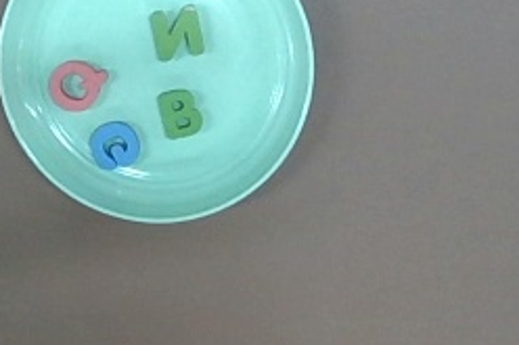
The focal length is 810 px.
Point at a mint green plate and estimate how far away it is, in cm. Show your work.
Location: (170, 24)
Endpoints: (5, 14), (306, 114)
Span in the image = √((306 - 5)² + (114 - 14)²) = 317 px
Physical span ≈ 19.8 cm
Distance = focal length · physical span / span in the image = 810 · 19.8 / 317 = 50.6 cm
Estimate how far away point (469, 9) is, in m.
0.516
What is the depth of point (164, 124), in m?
0.531
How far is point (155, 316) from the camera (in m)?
0.578
